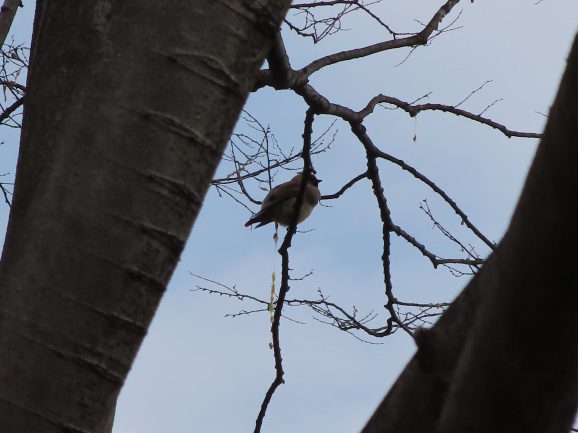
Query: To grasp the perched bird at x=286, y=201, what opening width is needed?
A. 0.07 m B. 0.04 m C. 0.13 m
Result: A.
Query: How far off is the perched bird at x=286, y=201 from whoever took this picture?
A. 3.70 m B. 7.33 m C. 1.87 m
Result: C.
